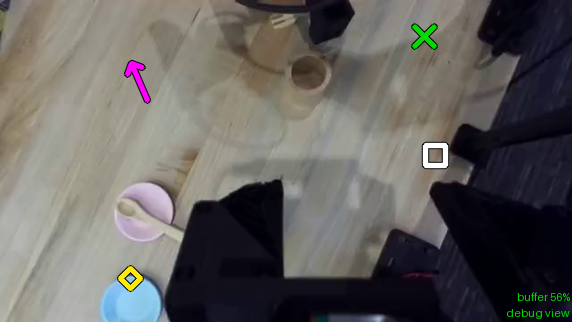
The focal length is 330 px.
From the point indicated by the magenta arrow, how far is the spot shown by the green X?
They're about 0.424 m apart.

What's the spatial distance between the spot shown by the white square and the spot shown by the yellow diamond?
Roughly 0.449 m in a straight line.

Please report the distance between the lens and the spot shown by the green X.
Depth: 0.470 m.

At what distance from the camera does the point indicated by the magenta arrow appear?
The camera is 0.467 m from the point indicated by the magenta arrow.

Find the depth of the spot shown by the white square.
The spot shown by the white square sits about 0.457 m away.

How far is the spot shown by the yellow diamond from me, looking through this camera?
Close to 0.432 m.

